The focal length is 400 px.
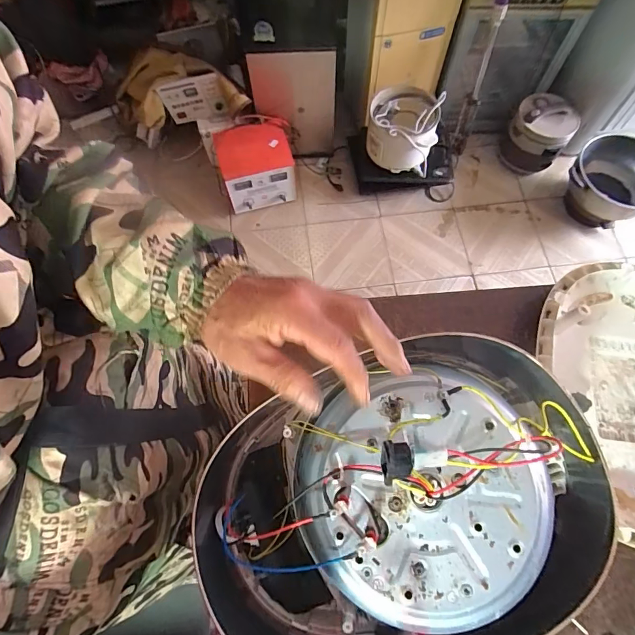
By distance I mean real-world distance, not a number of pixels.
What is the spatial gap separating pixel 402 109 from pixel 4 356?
4.369 feet

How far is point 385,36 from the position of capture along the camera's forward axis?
1135mm

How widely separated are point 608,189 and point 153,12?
1.623 meters

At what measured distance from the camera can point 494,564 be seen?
30.6 centimetres

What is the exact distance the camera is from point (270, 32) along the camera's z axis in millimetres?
1062

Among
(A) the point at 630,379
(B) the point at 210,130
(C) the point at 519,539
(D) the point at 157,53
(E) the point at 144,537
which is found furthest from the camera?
(B) the point at 210,130

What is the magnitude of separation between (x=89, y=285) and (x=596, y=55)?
1.621m

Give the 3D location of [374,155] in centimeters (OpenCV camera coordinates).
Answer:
(18.5, -53.1, 129.5)

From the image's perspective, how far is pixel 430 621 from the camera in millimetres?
305

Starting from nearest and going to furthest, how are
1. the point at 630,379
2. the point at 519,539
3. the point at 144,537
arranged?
the point at 519,539
the point at 144,537
the point at 630,379

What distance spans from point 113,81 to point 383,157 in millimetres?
1009

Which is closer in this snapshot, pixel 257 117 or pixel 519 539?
pixel 519 539

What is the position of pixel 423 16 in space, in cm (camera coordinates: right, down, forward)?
(29.0, -82.2, 108.1)

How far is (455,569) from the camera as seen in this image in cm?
30.8

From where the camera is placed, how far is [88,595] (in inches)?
13.27

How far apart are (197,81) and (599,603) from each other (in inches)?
58.74

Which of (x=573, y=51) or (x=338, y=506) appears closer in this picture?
(x=338, y=506)

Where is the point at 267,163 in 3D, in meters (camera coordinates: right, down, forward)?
(-0.165, -0.507, 1.305)

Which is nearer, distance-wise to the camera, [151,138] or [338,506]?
[338,506]

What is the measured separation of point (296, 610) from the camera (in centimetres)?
40.7

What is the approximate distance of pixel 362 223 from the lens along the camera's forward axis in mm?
1467

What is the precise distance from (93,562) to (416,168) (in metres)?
1.344

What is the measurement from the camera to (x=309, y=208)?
148.8 centimetres
